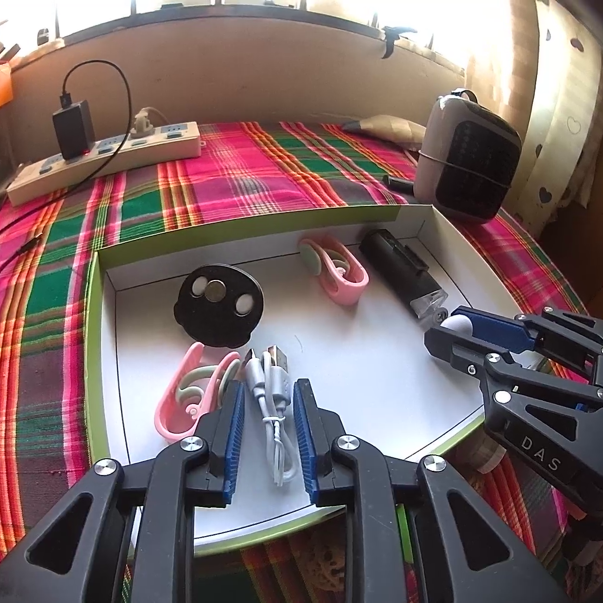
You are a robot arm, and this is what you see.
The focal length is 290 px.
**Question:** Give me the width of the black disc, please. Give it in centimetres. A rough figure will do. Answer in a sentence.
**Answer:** Edge to edge, the black disc spans 4 cm.

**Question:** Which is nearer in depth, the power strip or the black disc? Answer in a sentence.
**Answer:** Comparing how far the power strip and the black disc are from the camera, the nearer is the black disc.

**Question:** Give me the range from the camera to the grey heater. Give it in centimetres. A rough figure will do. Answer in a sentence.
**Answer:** The camera is separated from the grey heater by 19 cm.

